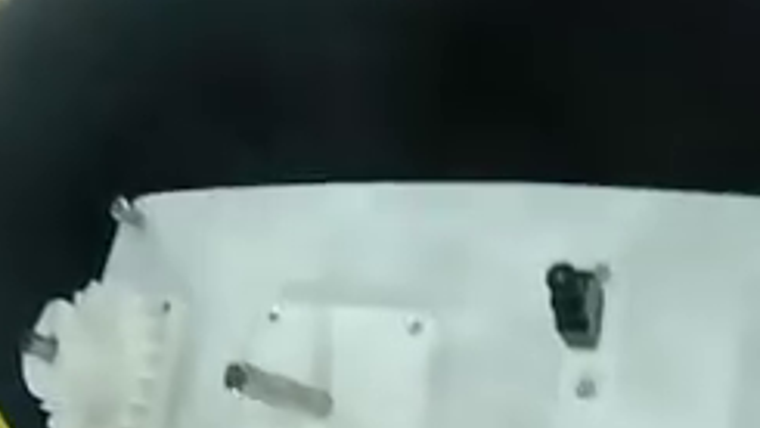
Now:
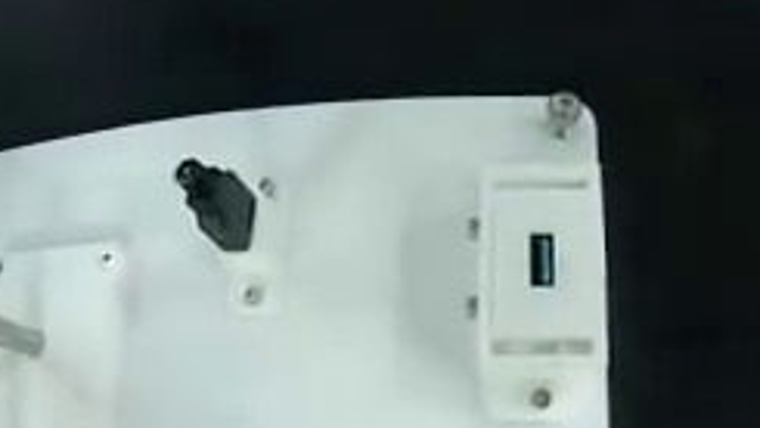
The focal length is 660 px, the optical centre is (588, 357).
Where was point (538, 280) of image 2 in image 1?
out of view
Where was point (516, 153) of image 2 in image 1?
out of view
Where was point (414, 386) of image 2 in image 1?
out of view
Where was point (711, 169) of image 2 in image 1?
out of view
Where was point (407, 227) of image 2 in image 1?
[747, 337]
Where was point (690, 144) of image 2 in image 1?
out of view
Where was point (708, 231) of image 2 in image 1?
out of view
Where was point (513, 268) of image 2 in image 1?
out of view
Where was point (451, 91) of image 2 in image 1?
out of view
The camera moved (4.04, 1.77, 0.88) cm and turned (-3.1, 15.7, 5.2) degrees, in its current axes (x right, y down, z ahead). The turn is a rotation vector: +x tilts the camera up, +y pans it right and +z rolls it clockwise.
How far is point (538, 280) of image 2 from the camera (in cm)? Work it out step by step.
Same point in image 1: out of view, so can't triangulate
Estimated depth ~ 14.3 cm
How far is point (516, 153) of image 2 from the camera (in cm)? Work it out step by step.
Same point in image 1: out of view, so can't triangulate
Estimated depth ~ 17.2 cm
